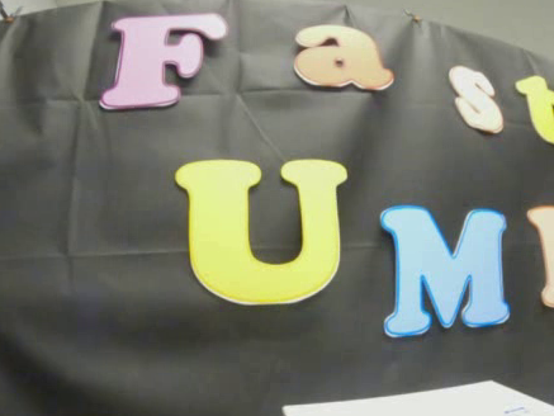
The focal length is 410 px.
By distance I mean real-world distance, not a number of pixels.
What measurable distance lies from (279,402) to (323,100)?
2.468 feet

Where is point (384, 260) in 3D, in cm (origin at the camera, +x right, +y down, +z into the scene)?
(23.0, 11.9, 83.3)

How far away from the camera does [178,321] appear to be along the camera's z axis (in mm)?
707

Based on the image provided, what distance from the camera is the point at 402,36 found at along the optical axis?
102.5 centimetres

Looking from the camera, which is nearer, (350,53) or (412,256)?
(412,256)

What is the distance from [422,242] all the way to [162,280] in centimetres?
56.1

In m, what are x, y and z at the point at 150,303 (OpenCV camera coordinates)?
(-0.235, 0.197, 0.705)

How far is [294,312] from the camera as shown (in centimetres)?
76.1

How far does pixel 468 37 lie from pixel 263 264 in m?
1.065

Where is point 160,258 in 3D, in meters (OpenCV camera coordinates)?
(-0.219, 0.103, 0.735)

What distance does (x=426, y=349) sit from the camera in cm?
80.2

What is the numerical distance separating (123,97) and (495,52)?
1.125 meters

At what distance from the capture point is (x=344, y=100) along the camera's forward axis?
3.046ft

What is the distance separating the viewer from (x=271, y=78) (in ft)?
3.000

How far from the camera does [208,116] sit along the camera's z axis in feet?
2.813

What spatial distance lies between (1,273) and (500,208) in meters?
1.158

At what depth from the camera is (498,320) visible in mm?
851

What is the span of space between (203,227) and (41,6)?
94.9 centimetres

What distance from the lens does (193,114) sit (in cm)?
85.1

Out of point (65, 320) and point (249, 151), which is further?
point (249, 151)

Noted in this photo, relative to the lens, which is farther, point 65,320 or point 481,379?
point 481,379
